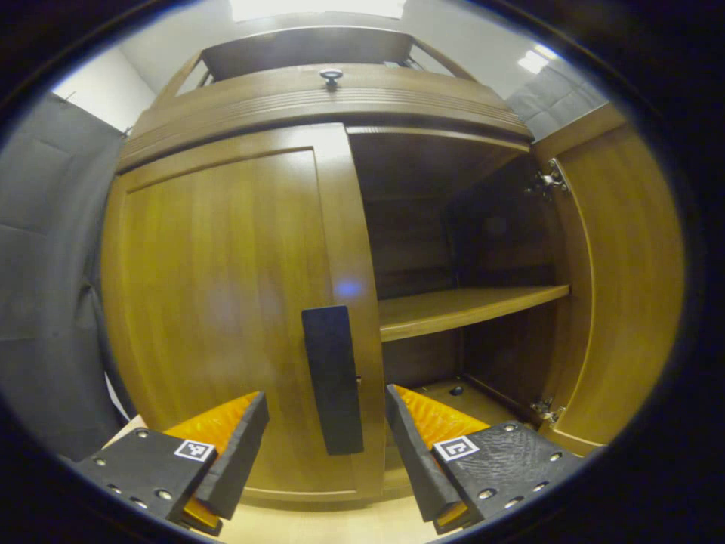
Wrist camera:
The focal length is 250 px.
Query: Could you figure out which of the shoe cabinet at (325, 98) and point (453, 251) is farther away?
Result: Point (453, 251).
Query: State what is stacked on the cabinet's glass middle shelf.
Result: The shelf is wooden, not glass, and it's empty.
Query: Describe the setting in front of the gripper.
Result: A wooden cabinet stands in a room with grey fabric hanging beside it.
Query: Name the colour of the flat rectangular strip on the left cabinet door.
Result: Black.
